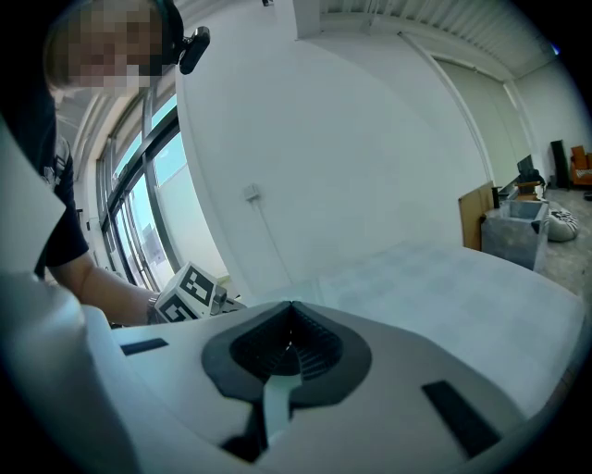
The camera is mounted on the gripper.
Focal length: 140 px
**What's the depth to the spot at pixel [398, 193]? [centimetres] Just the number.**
68.5

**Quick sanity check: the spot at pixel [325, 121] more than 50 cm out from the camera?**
yes

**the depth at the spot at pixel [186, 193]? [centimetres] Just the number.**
115.2

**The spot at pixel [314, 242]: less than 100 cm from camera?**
yes

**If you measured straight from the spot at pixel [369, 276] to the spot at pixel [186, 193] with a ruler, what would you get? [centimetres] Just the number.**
160.5

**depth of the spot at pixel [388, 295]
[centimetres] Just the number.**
27.8

